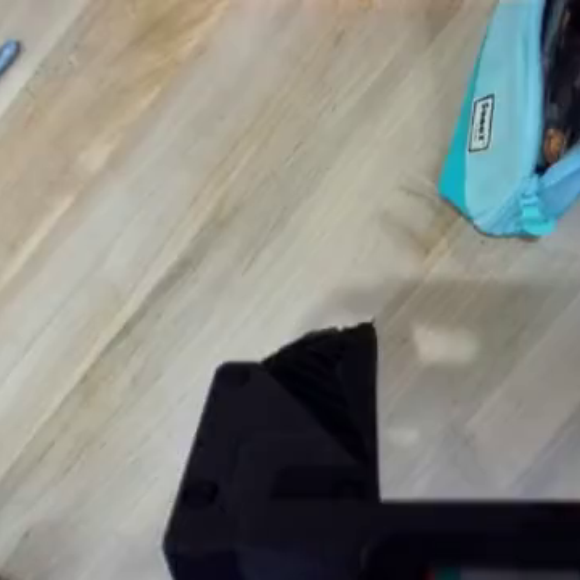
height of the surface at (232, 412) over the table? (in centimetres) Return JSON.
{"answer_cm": 28.3}
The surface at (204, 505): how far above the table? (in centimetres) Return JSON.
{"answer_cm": 30.0}
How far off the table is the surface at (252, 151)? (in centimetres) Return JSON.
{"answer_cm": 0.0}
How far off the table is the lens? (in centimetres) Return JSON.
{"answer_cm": 39.2}
